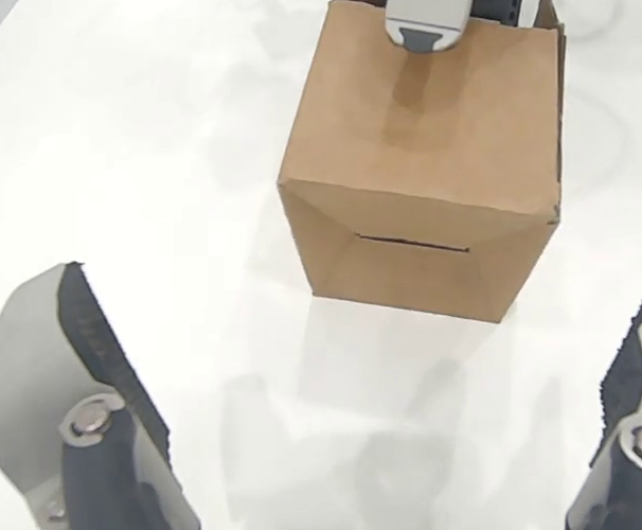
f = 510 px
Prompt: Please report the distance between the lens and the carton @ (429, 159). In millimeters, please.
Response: 148 millimeters

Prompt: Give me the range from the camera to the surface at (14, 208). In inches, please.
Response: 10 inches

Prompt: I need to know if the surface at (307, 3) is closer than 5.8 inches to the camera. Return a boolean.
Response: False

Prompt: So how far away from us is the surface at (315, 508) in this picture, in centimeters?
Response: 18 centimeters

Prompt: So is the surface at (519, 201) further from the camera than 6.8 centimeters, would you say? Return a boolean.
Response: True

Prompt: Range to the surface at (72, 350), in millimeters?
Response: 86 millimeters

